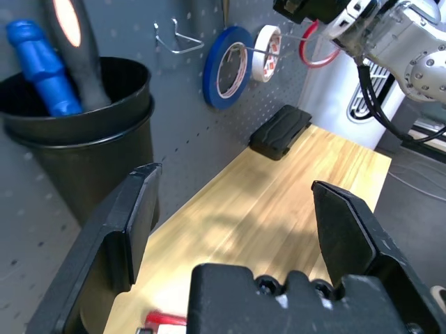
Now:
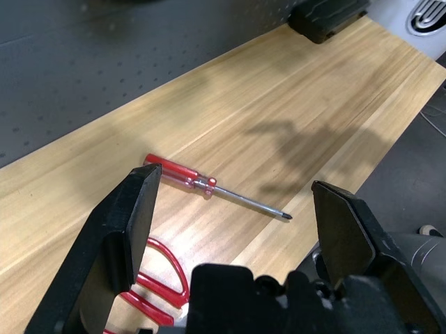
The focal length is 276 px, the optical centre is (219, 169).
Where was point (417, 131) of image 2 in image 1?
[391, 190]
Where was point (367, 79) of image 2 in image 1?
hidden
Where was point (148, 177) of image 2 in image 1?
on the gripper
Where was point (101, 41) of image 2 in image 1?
hidden
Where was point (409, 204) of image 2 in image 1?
hidden
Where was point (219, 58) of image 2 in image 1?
[197, 193]
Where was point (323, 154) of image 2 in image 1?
[304, 267]
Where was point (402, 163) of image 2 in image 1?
[389, 224]
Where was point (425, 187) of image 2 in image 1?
[418, 244]
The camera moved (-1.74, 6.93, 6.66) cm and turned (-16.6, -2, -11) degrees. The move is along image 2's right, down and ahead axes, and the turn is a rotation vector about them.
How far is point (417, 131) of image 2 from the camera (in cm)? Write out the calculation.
In image 1: (391, 190)
Lens distortion: too large to triangulate
Estimated depth ~ 137.9 cm
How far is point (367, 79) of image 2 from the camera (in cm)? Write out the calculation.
In image 1: hidden, so can't triangulate
Estimated depth ~ 46.8 cm
